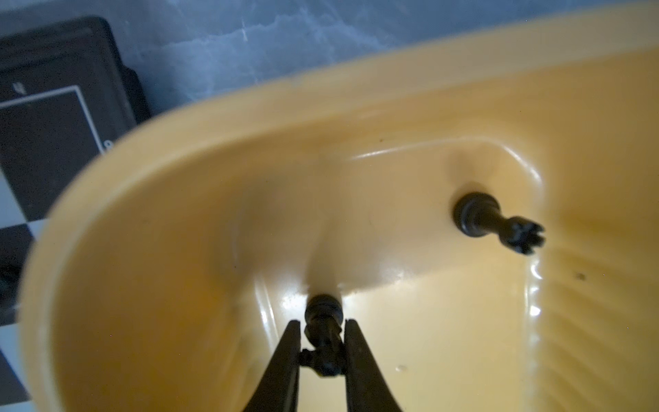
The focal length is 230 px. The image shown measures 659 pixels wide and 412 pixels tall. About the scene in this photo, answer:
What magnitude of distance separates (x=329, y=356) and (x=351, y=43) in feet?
0.357

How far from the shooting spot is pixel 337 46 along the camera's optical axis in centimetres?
8.8

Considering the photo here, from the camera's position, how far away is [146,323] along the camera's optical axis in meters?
0.059

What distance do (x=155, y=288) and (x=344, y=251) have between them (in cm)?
6.8

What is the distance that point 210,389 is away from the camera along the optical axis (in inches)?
3.20

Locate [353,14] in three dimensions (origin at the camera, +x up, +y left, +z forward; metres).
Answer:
(0.064, -0.012, 0.086)

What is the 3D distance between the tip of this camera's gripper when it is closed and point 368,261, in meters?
0.034

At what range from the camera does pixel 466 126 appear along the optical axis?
0.087 m

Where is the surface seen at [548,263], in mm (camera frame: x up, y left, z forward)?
(-27, -99, 101)

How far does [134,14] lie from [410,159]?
0.115m

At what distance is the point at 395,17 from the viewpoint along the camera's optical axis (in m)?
0.086

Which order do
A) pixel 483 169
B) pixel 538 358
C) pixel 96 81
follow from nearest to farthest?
pixel 96 81, pixel 483 169, pixel 538 358

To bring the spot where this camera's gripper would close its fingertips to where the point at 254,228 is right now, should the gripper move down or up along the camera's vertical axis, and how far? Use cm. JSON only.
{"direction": "up", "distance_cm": 3.9}

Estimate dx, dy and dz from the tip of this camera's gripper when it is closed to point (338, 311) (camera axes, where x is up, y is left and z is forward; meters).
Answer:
(0.003, -0.009, 0.010)

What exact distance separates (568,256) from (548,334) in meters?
0.040

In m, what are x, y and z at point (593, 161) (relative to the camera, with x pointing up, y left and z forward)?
(0.012, -0.091, 0.077)

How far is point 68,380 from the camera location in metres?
0.043

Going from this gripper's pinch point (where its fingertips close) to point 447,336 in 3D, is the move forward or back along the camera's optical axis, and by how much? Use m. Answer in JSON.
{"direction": "forward", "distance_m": 0.020}

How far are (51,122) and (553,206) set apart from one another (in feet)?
0.607

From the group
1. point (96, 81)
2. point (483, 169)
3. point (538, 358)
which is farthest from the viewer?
point (538, 358)

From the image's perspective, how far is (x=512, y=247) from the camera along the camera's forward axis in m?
0.076

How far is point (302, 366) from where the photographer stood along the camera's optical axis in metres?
0.085

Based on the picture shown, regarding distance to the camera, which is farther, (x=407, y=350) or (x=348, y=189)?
(x=407, y=350)

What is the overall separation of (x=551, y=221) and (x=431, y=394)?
0.100 meters

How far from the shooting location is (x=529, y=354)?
0.382 ft

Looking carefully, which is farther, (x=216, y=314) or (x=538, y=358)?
(x=538, y=358)
